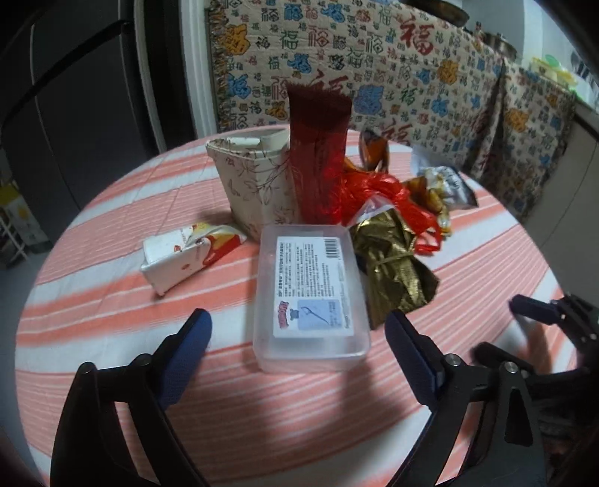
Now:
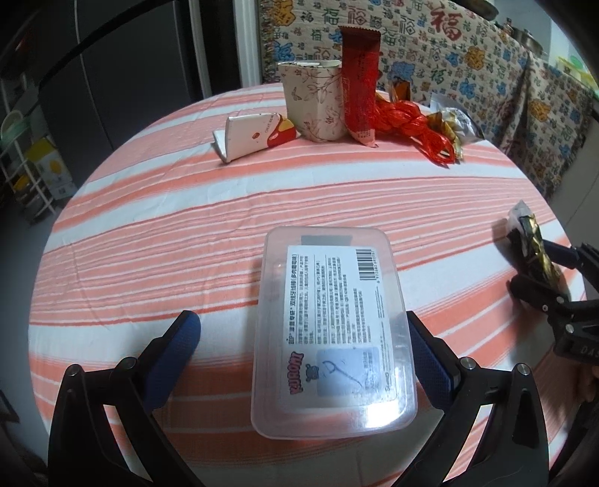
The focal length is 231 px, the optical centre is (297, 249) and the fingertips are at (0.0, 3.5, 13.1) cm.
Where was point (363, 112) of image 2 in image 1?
[325, 210]
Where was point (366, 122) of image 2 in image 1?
[330, 219]
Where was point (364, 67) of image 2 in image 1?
[323, 158]
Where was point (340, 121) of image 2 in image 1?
[295, 218]
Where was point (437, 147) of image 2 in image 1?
[421, 228]
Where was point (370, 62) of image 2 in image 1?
[332, 149]
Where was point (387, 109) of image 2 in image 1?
[357, 190]
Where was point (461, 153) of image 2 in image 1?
[448, 225]
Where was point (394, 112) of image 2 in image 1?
[367, 193]
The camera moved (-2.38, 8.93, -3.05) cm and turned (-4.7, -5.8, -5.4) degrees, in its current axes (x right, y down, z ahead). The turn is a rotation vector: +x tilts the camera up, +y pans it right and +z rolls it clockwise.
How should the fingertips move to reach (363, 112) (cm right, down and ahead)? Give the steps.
Match in image 1: (325, 210)
Lens distortion: too large to triangulate
Depth ≈ 17.9 cm
Right of the camera ≈ 6.0 cm
Down from the camera ≈ -12.6 cm
From the fingertips = (right, down, depth) − fingertips = (6.0, -12.6, 17.9) − (0.0, 3.5, 13.1) = (6.0, -16.1, 4.8) cm
Between the fingers? no
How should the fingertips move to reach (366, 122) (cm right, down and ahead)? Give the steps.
Match in image 1: (330, 219)
Lens distortion: too large to triangulate
Depth ≈ 18.9 cm
Right of the camera ≈ 6.5 cm
Down from the camera ≈ -12.0 cm
From the fingertips = (right, down, depth) − fingertips = (6.5, -12.0, 18.9) − (0.0, 3.5, 13.1) = (6.5, -15.5, 5.8) cm
Between the fingers? no
